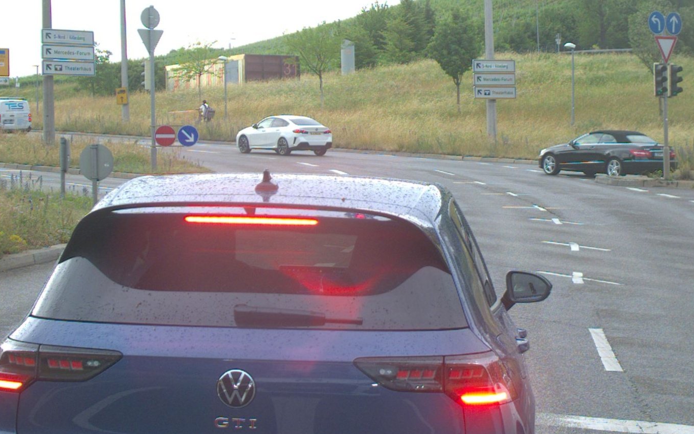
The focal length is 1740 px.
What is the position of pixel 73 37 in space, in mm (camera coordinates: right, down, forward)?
(-9196, -5968, 58499)

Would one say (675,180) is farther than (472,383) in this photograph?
Yes

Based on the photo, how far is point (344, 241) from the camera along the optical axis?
17.0 feet

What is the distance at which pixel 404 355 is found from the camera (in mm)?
4875

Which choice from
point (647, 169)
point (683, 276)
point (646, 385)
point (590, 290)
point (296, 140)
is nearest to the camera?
point (646, 385)

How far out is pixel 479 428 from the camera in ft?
16.2

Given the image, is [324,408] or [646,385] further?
[646,385]

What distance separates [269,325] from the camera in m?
4.94

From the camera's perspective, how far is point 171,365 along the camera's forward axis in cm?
491

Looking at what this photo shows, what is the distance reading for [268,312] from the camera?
16.4ft

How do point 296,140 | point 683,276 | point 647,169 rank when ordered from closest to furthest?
point 683,276 < point 647,169 < point 296,140

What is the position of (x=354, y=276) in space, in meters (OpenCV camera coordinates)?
(0.02, 0.17, 4.96)

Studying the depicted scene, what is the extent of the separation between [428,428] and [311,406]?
33 cm

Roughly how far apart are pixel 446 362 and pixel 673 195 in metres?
34.3

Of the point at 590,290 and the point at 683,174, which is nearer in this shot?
the point at 590,290

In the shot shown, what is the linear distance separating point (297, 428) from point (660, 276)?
681 inches

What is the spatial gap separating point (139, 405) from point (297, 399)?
446mm

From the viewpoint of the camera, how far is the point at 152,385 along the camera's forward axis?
4.88 metres

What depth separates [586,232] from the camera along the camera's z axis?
28690 mm

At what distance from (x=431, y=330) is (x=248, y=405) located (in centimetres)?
56

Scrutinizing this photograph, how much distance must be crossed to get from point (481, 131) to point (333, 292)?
6670cm

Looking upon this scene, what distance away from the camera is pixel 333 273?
5149 mm

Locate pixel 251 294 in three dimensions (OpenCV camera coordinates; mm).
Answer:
(-275, 222, 5003)
